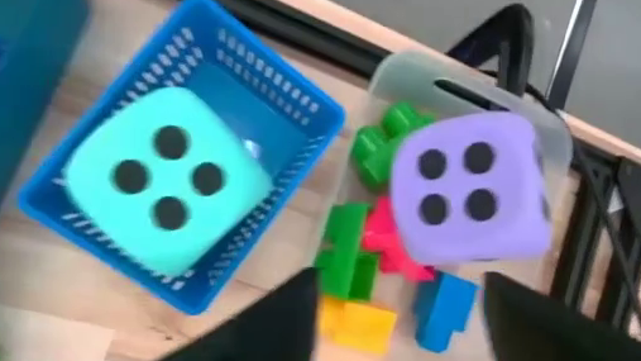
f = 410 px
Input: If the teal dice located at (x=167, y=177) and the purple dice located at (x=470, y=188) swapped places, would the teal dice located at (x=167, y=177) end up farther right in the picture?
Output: yes
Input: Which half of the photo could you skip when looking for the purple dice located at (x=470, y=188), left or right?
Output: left
